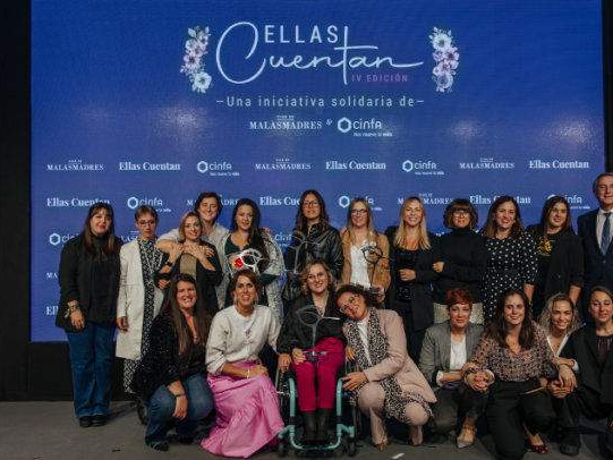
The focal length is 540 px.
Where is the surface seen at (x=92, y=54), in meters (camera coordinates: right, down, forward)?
(-1.88, -1.54, 4.84)

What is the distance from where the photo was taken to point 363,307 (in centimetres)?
346

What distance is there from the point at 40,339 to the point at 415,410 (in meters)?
3.38

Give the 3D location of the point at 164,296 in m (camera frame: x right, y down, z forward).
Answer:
(-1.03, 0.48, 3.98)

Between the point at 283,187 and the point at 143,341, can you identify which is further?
the point at 283,187

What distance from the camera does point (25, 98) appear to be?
4847mm

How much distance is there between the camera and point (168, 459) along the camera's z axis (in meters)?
3.30

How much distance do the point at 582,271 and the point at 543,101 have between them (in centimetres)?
168

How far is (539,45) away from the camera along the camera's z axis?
4.61 metres

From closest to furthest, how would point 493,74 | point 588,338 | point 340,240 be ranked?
point 588,338 → point 340,240 → point 493,74

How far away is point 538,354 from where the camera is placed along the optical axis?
3.27m

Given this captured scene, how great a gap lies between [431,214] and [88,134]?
3.08 m

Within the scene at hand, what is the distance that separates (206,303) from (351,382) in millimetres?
1240

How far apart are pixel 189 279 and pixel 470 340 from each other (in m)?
1.86

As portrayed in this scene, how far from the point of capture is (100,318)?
3.97 m

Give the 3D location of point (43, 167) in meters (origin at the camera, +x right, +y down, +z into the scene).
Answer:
(-2.29, -0.55, 4.83)

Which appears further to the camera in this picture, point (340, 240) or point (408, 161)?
point (408, 161)

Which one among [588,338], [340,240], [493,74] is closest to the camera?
[588,338]

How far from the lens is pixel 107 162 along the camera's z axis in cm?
480

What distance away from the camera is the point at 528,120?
461 centimetres

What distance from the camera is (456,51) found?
4.65m

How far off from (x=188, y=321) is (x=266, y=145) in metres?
1.87
